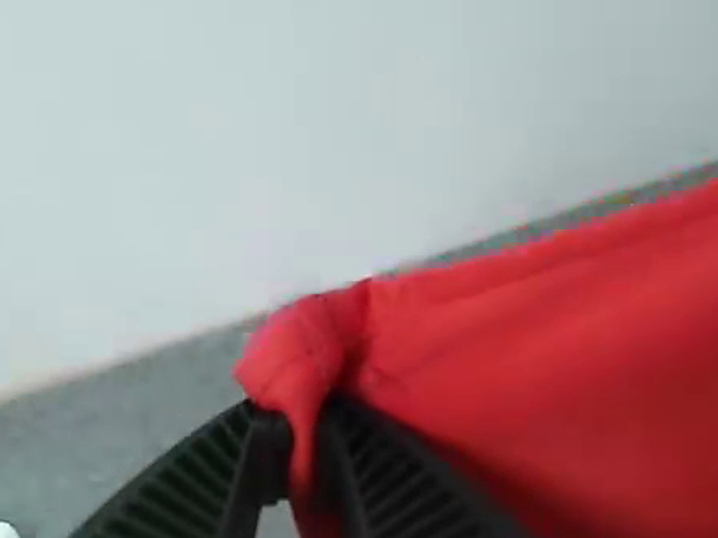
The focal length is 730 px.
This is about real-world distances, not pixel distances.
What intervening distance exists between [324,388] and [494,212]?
0.468m

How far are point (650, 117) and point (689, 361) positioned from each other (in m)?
0.446

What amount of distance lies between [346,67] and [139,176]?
0.169m

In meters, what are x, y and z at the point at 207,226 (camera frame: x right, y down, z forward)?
(-0.117, -0.032, 0.560)

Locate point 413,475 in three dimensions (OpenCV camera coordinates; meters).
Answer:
(0.008, 0.030, 0.105)

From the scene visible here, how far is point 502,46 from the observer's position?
0.494 meters

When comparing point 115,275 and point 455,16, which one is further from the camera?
point 115,275

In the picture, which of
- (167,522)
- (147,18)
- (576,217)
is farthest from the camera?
(576,217)

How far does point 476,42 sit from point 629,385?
0.390 m

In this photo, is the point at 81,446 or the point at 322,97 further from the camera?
the point at 81,446

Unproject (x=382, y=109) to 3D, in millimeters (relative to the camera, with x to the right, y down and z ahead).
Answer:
(16, -112, 513)

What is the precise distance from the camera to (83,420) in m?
0.585

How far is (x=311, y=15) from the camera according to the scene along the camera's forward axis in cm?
46.8

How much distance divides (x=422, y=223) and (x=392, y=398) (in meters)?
0.445

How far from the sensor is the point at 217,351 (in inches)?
23.49

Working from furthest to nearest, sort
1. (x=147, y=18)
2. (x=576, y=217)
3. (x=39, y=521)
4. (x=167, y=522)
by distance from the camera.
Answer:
(x=576, y=217) → (x=39, y=521) → (x=147, y=18) → (x=167, y=522)

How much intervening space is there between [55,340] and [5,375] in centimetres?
6.4

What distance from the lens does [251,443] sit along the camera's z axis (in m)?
0.114

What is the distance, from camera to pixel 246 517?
0.344 ft

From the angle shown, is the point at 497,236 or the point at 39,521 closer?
the point at 39,521

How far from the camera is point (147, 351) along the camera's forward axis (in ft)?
2.055

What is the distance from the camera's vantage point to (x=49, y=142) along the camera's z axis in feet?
1.653

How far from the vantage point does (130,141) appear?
1.670 ft
